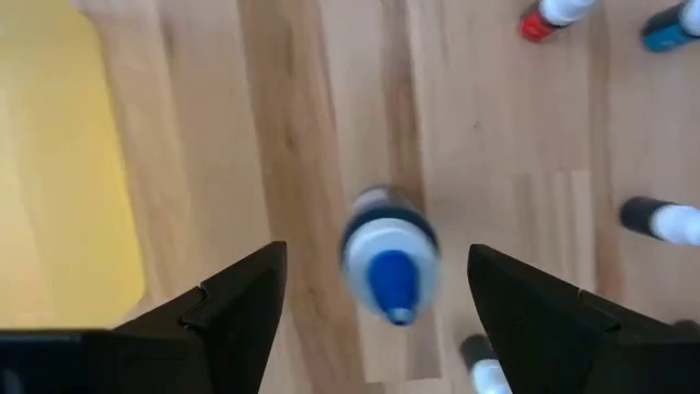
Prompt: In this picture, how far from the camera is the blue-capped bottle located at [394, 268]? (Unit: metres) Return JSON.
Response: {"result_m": 0.095}

